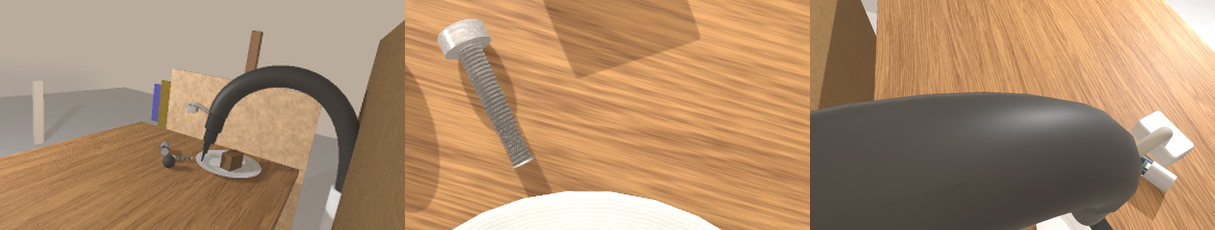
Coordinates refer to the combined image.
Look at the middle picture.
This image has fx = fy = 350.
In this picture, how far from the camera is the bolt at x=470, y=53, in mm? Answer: 151mm.
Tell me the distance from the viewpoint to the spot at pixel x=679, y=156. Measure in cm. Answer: 17.7cm.
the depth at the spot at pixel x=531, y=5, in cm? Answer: 17.0cm.
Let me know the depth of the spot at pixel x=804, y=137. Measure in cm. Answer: 18.3cm.
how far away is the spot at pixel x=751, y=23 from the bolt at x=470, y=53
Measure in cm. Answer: 13.7cm.
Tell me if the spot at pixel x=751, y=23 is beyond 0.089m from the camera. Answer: Yes.
